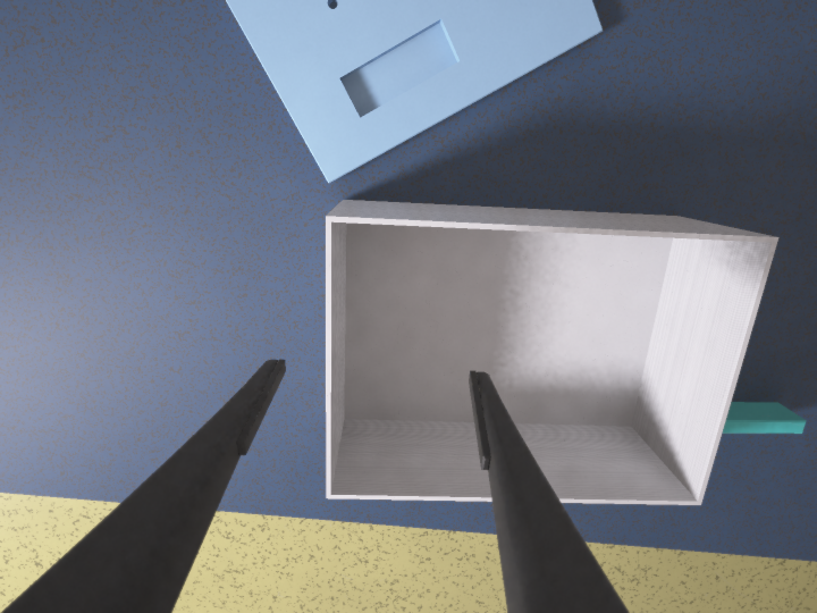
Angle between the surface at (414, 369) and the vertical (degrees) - 90 degrees
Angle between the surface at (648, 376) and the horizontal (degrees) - 89 degrees
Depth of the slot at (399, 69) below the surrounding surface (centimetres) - 0.6 centimetres
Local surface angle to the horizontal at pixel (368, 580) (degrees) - 0 degrees
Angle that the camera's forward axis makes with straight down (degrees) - 18 degrees
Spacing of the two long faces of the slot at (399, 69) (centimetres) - 1.8 centimetres
